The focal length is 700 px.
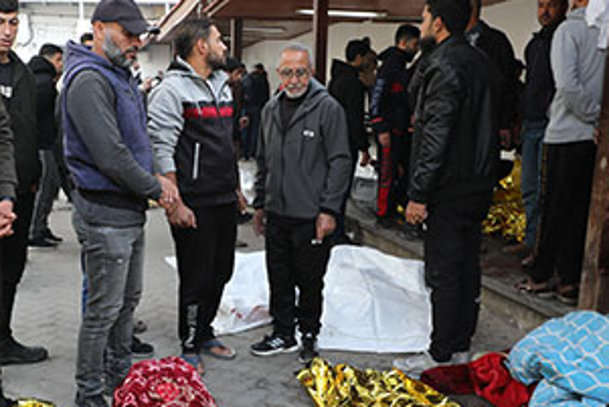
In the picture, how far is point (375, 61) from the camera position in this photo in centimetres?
849

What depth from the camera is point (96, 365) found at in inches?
132

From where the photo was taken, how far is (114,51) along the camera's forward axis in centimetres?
337

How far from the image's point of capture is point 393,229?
7.09 meters

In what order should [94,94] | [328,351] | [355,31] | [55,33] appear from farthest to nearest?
[55,33] → [355,31] → [328,351] → [94,94]

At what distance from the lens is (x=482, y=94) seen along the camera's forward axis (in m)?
4.21

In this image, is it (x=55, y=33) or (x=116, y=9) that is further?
(x=55, y=33)

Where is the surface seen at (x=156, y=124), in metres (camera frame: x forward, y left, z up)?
(3.97, 0.87, 0.45)

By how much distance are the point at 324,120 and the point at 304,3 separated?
8205 millimetres

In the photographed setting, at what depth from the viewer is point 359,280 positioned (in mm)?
5358

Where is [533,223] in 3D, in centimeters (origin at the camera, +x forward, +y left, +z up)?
(604, -184, -18)

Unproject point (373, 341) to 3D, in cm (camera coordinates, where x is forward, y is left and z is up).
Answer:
(481, -44, -95)

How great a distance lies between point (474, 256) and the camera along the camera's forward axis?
14.4ft

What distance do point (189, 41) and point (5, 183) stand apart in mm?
1527

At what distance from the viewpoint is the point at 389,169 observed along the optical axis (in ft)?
24.3

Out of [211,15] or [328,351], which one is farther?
[211,15]

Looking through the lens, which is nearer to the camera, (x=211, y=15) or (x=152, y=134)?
(x=152, y=134)

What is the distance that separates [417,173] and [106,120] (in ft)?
6.19

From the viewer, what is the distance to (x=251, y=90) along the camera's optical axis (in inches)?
463

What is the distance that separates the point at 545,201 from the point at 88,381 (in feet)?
11.0

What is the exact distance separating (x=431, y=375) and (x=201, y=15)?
38.1 feet

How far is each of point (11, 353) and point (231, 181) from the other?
1779 millimetres

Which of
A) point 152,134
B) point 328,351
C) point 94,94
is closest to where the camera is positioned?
point 94,94
